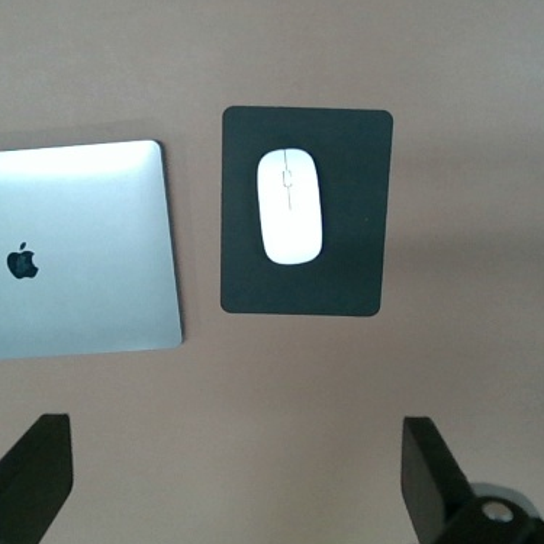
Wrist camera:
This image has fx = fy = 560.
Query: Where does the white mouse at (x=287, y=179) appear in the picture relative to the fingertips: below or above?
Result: Above.
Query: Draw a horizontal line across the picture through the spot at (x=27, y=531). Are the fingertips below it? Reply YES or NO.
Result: NO.
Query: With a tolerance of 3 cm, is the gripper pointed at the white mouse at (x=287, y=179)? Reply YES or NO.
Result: NO.
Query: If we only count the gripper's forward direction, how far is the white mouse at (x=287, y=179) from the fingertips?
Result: About 373 mm.
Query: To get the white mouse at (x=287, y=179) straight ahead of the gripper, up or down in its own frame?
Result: Up.
